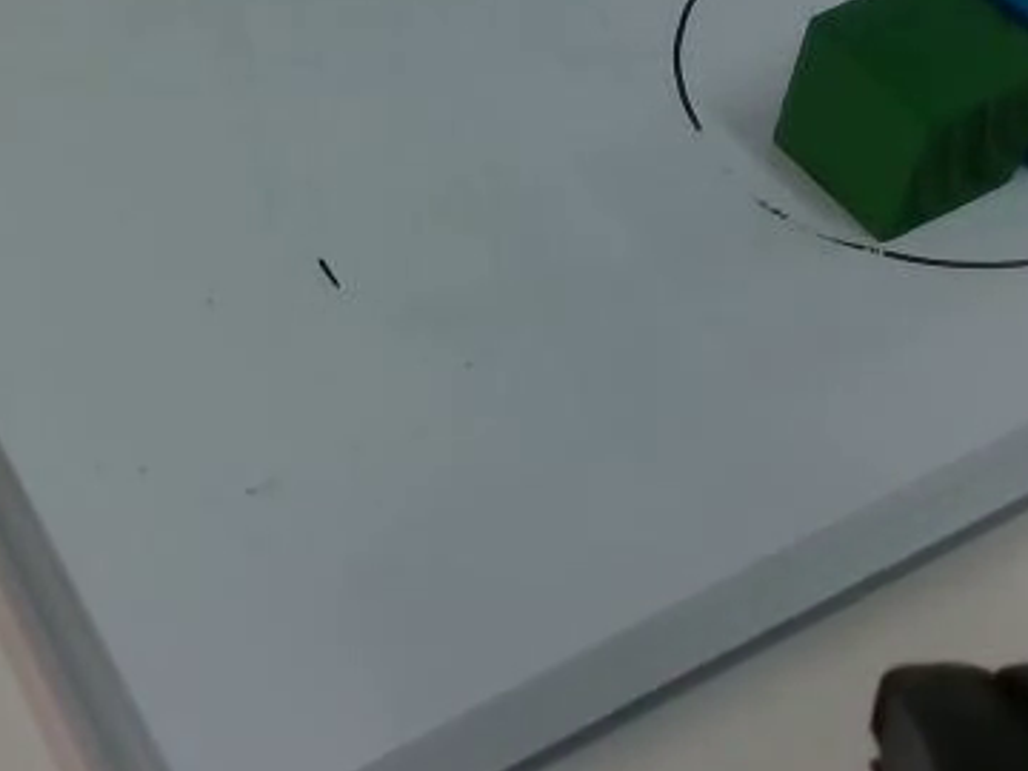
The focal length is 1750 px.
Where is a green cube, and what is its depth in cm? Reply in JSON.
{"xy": [915, 107], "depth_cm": 47.5}
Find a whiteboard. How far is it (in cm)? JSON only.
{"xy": [409, 378], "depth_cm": 48.2}
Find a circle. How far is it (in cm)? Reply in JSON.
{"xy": [743, 15], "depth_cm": 57.5}
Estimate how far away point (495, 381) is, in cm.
48.0
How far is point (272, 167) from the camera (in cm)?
53.7
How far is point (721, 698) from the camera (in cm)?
42.0
